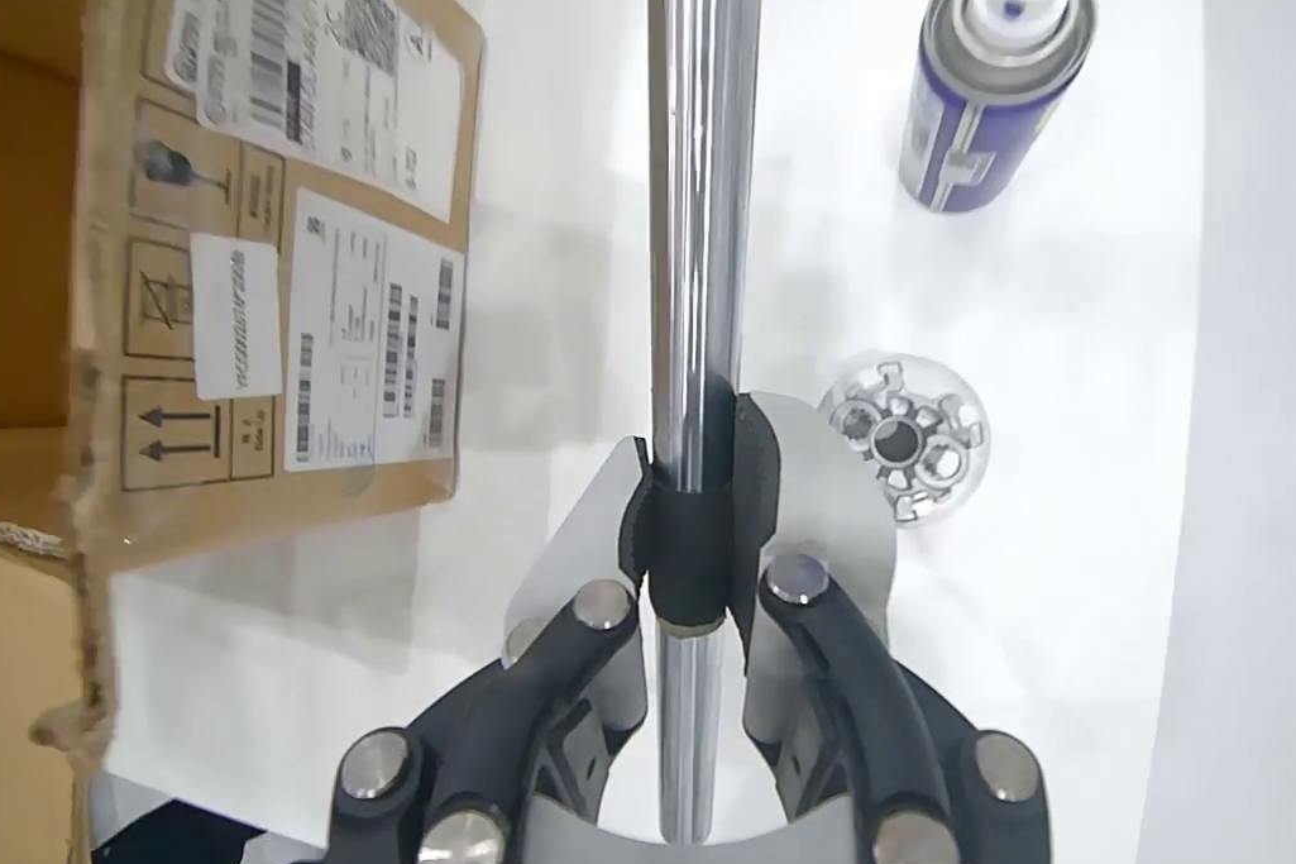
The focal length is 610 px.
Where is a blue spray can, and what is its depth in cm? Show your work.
Pixel: (993, 89)
Endpoints: (918, 43), (1052, 110)
Size in pixels = sqrt((1052 - 918)^2 + (110 - 43)^2) = 150 px
True size: about 4.1 cm
Depth = focal length * true size / size in pixels = 610 * 4.1 / 150 = 16.7 cm
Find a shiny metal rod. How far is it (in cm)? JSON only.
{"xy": [698, 123], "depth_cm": 9.4}
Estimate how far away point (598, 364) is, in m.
0.292
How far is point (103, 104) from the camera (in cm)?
13.5
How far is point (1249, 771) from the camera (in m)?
0.713
